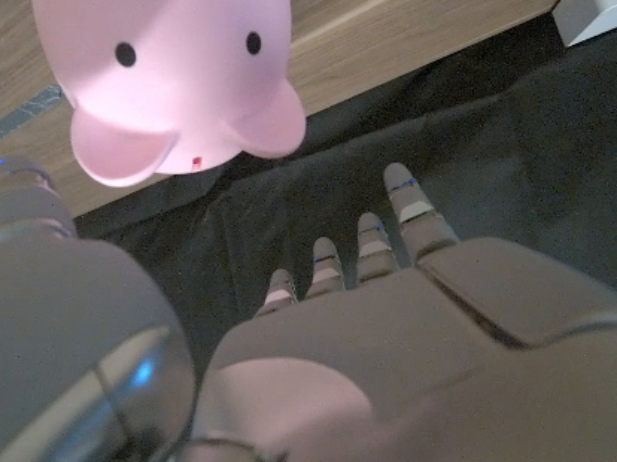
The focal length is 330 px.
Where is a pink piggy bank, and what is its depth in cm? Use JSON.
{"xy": [163, 14], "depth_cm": 11.5}
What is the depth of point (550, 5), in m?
0.367
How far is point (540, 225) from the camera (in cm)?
36.5
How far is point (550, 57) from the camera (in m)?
0.371
